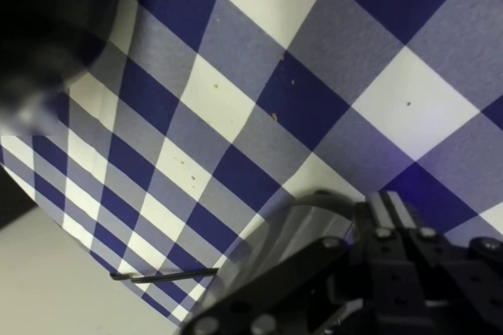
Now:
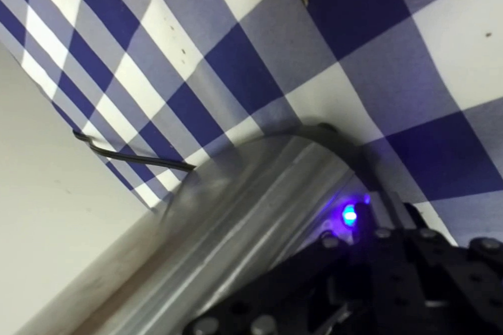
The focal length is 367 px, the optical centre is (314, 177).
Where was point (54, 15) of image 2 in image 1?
[87, 179]
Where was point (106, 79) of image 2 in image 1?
[134, 218]
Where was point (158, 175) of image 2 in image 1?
[190, 292]
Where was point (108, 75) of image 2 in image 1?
[135, 214]
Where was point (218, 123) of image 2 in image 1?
[231, 228]
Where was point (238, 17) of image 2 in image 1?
[231, 140]
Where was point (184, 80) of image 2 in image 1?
[197, 201]
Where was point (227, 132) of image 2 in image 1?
[240, 234]
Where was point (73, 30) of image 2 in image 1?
[103, 187]
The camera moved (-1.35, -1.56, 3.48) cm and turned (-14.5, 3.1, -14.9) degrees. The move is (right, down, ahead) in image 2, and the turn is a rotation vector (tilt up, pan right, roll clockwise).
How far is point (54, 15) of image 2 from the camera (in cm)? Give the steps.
Same point in image 1: (87, 179)
Lens distortion: small
Without the rotation = (87, 179) rotated by (14.5, -3.1, 14.9) degrees = (66, 16)
Disparity in x = 66 − 54 = 12 px
Pixels from centre = 66 − 314 = -248 px
Depth = (focal length × move right − pixels from centre × move ahead) ÷ disparity = (367 × (-1.35) − (-248) × 3.48) ÷ 12 = (-495.45 − (-863.04)) ÷ 12 = 367.59 ÷ 12 = 30.6 cm
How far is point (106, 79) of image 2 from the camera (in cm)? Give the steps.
Same point in image 1: (134, 218)
Lens distortion: small
Without the rotation = (134, 218) rotated by (14.5, -3.1, 14.9) degrees = (112, 72)
Disparity in y = 72 − 79 = -7 px, too small to triangulate
Depth by eye ≈ 32.5 cm
